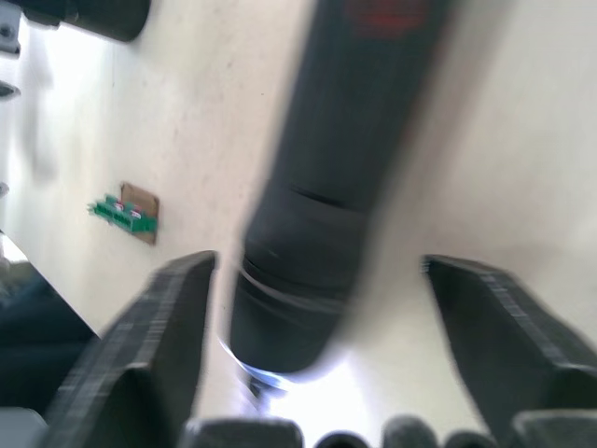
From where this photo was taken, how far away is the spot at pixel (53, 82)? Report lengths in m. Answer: It's about 0.286 metres away.
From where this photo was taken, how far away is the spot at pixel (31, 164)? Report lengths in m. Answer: It's about 0.329 metres away.
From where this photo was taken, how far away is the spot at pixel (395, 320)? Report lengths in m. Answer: It's about 0.111 metres away.
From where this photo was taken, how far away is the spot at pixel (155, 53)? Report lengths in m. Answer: It's about 0.194 metres away.
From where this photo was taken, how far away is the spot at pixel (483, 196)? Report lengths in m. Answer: It's about 0.095 metres away.
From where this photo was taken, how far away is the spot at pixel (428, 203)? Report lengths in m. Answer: It's about 0.103 metres away.
